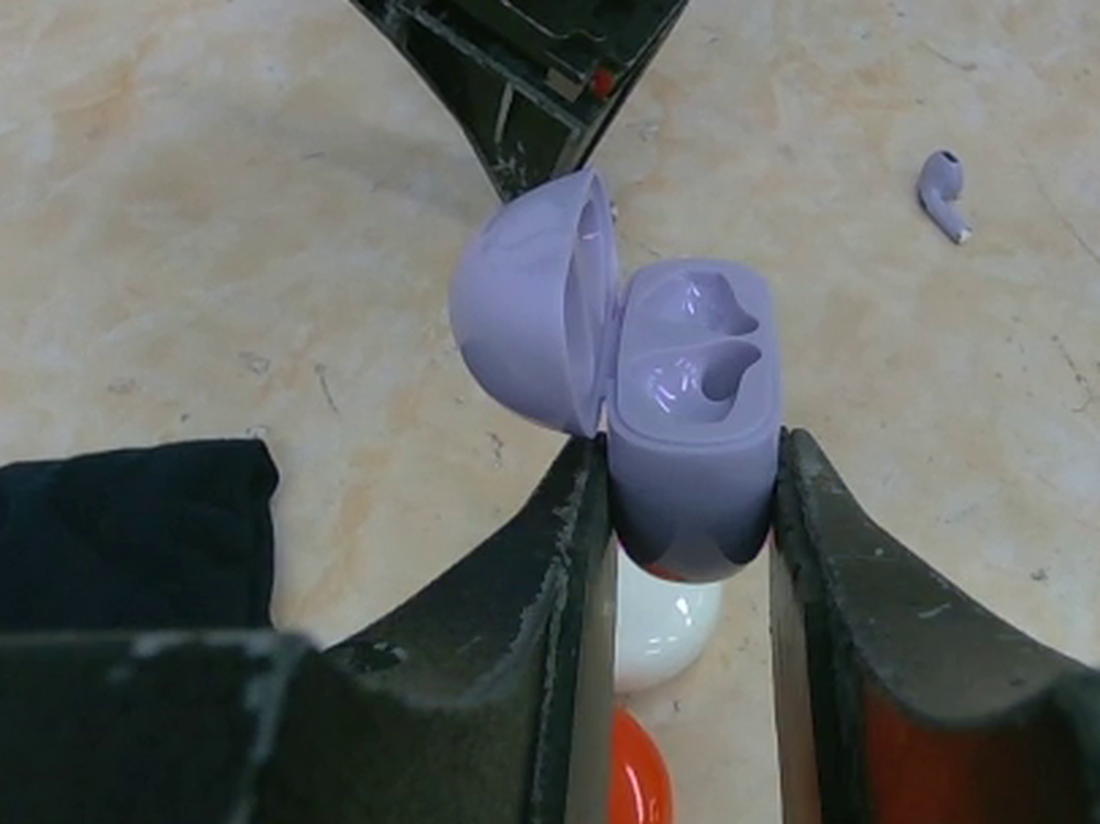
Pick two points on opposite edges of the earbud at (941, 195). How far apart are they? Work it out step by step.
Actual size ≈ 2.6 cm
Edges: (937, 153), (945, 231)
Size in the image = √((945 − 937)² + (231 − 153)²) = 78 px
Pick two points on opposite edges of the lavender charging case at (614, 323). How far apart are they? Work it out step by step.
Actual size ≈ 4.6 cm
Edges: (509, 204), (771, 501)
Size in the image = √((771 − 509)² + (501 − 204)²) = 396 px
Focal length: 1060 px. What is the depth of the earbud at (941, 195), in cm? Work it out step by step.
Distance from the camera = focal length × actual size / size in the image = 1060 × 2.6 / 78 = 35.3 cm
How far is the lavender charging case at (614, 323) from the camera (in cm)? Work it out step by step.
Distance from the camera = focal length × actual size / size in the image = 1060 × 4.6 / 396 = 12.3 cm
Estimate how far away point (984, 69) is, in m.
0.404
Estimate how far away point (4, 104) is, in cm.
39.0
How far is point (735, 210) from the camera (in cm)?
35.5
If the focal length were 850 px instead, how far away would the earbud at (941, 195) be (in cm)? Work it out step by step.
Distance from the camera = focal length × actual size / size in the image = 850 × 2.6 / 78 = 28.3 cm
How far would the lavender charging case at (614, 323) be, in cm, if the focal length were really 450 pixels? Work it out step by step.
Distance from the camera = focal length × actual size / size in the image = 450 × 4.6 / 396 = 5.2 cm
